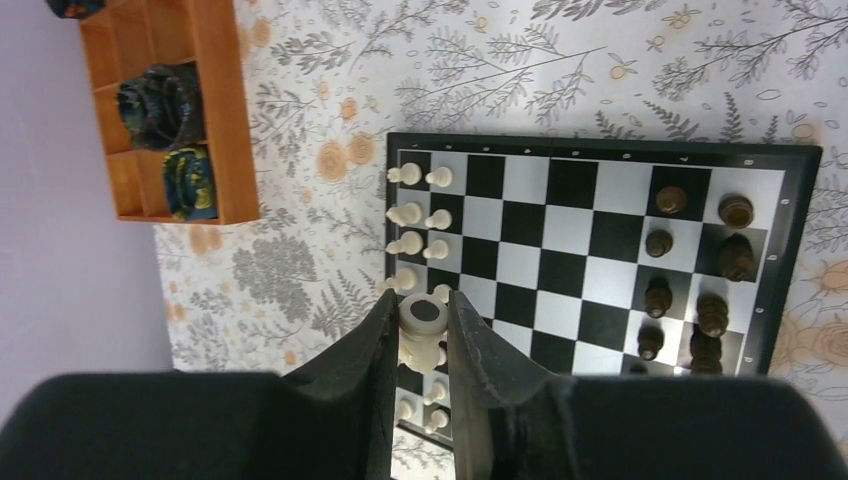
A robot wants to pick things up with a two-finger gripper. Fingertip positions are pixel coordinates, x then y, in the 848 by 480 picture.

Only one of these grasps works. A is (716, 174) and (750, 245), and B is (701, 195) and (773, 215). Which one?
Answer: B

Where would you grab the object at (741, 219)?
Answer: [[699, 214], [770, 206]]

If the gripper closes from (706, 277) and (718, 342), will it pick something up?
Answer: Yes

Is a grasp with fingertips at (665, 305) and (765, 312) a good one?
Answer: Yes

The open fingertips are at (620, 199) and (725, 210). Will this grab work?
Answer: No

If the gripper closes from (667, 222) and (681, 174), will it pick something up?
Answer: Yes

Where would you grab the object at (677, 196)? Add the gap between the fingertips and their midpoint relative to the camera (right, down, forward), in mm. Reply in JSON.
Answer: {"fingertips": [[645, 207], [697, 190]], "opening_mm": 29, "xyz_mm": [144, -27, 255]}

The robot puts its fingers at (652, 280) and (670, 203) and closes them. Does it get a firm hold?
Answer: No

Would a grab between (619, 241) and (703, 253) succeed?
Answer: Yes

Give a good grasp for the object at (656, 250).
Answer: [[619, 246], [703, 238]]

